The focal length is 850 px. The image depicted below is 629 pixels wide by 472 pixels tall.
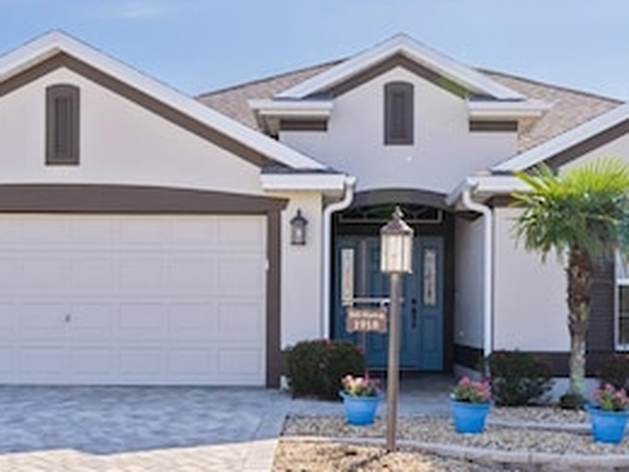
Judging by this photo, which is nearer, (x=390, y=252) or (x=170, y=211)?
(x=390, y=252)

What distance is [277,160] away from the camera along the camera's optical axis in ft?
46.1

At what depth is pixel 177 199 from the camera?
14.1 m

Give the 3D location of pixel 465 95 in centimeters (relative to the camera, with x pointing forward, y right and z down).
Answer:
(1593, 279, -255)

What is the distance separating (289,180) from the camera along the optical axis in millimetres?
13709

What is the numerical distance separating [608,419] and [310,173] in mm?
6457

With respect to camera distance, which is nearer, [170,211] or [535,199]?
[535,199]

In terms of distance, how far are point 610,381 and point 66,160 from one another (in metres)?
9.32

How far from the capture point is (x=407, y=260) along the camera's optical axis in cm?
925

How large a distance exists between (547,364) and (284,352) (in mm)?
4151

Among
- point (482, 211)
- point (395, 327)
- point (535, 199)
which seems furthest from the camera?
point (482, 211)

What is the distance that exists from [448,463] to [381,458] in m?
0.68

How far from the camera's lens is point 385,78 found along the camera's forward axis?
15968 mm

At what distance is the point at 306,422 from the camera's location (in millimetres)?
10475

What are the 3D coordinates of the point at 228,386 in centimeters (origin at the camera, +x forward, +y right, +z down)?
(1391, -141, 248)

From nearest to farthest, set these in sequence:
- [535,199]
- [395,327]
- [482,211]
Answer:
1. [395,327]
2. [535,199]
3. [482,211]

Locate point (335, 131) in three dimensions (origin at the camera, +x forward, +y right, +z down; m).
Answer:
(16.03, 0.39, -1.89)

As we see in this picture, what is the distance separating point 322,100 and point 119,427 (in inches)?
305

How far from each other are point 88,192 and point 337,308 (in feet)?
17.9

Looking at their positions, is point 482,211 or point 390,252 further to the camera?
point 482,211

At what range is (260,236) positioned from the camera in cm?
1426

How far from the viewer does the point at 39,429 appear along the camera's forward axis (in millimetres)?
10087

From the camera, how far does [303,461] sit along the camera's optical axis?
8.31 meters
